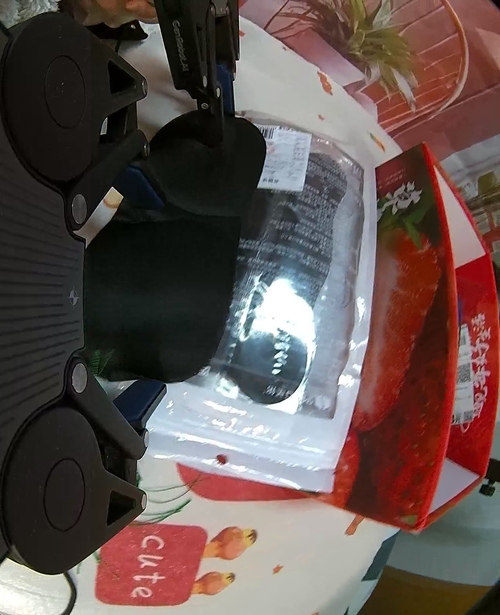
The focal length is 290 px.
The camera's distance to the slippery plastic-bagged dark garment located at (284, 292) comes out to 17.7 cm.
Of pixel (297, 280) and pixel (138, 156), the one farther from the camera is pixel (297, 280).
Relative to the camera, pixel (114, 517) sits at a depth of 6.7 cm.
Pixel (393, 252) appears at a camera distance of 19.4 cm.
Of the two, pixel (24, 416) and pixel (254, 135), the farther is pixel (254, 135).
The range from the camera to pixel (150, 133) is 20.6 cm.
